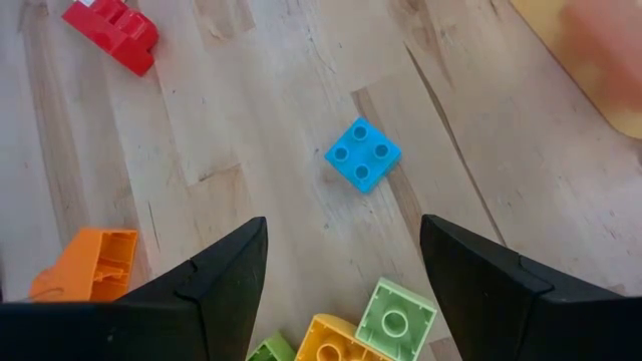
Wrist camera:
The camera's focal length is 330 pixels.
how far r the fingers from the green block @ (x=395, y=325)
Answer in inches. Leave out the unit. 3.4
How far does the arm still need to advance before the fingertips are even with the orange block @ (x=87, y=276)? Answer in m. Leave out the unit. 0.077
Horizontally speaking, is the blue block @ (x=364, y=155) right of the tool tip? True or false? True.
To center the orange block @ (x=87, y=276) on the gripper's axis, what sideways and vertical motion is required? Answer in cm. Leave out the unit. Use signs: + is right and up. (-16.0, -7.6)
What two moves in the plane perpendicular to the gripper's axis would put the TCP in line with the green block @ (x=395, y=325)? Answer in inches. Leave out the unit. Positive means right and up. (1.1, -2.9)
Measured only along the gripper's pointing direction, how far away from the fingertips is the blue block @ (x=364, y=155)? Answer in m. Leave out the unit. 0.081
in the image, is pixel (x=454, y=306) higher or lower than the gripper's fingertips Lower.
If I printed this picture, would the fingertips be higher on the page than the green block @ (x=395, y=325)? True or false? True.
